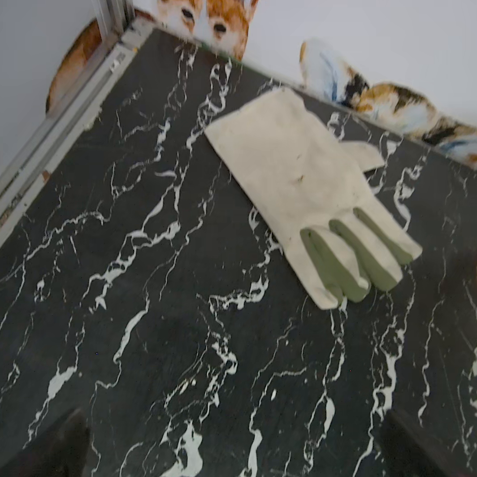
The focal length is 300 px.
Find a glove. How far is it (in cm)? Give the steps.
Location: (296, 171)
Opposite edges: (261, 96), (387, 290)
Size in the image = √((387 - 261)² + (290 - 96)²) = 231 px
Actual size ≈ 25.8 cm
Depth = focal length · actual size / size in the image = 300 · 25.8 / 231 = 33.5 cm
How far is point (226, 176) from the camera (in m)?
0.35
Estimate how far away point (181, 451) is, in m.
0.26
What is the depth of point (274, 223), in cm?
32.8
